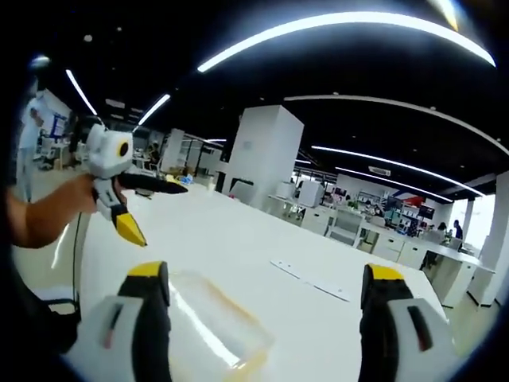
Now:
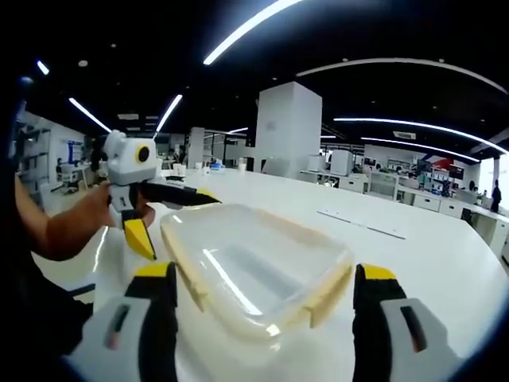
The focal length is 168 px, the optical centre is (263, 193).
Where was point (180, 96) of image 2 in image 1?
[168, 96]
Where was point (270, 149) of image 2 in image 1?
[243, 168]
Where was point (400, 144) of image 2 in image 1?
[373, 178]
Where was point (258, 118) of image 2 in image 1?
[238, 135]
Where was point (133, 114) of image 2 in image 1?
[120, 102]
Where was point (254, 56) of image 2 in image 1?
[247, 72]
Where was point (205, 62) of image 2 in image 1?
[199, 69]
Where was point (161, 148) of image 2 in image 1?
[138, 143]
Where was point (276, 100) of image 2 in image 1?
[258, 120]
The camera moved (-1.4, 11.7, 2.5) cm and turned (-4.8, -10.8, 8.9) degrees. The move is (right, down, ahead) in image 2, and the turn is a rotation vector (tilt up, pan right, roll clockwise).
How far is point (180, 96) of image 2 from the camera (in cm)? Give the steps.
In image 1: (168, 96)
Lens distortion: too large to triangulate
Depth ≈ 363.6 cm
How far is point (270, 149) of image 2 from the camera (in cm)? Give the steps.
In image 1: (243, 168)
Lens distortion: small
Corrected for the turn = (243, 168) rotated by (4.8, 10.8, -8.9) degrees = (270, 155)
Disparity in y = 155 - 149 = 6 px, too small to triangulate
Depth ≈ 337.7 cm
